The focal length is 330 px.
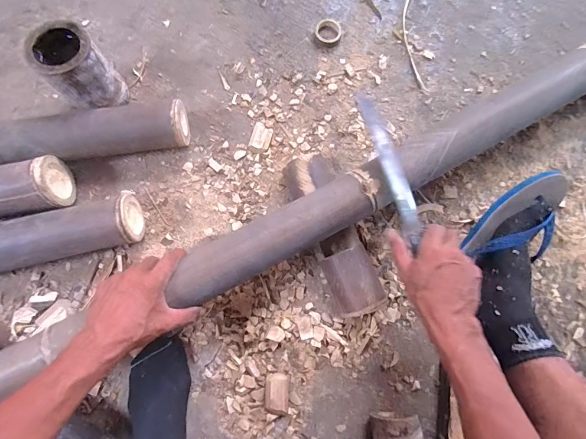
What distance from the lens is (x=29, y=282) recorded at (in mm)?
584

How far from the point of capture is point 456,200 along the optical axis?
0.608 metres

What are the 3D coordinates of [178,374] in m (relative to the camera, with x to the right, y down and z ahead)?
(-0.179, 0.242, 0.519)

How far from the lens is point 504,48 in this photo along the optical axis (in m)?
0.670

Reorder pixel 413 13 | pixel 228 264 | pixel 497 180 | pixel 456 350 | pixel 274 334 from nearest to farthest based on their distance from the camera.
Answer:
pixel 456 350
pixel 228 264
pixel 274 334
pixel 497 180
pixel 413 13

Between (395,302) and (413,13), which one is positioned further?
(413,13)

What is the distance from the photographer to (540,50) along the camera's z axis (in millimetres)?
662

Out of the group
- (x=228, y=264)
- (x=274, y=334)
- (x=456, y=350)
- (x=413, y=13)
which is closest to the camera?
(x=456, y=350)

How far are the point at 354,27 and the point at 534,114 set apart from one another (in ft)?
1.215

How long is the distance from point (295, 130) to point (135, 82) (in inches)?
13.00

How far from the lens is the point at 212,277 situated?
17.80 inches

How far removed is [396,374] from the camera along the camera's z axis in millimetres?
557

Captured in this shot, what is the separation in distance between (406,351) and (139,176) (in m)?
0.571

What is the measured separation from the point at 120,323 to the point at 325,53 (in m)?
0.591

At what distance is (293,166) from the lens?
577 millimetres

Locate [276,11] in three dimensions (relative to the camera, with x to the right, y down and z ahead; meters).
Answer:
(-0.034, -0.431, 0.691)

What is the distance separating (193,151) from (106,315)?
34.1 cm

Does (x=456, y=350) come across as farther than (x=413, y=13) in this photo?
No

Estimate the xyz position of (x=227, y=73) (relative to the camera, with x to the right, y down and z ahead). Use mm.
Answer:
(-129, -290, 662)

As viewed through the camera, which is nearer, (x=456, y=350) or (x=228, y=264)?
(x=456, y=350)

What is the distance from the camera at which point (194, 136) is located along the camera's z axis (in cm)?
64.1

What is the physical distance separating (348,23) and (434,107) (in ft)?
0.802

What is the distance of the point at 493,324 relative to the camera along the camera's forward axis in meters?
0.485
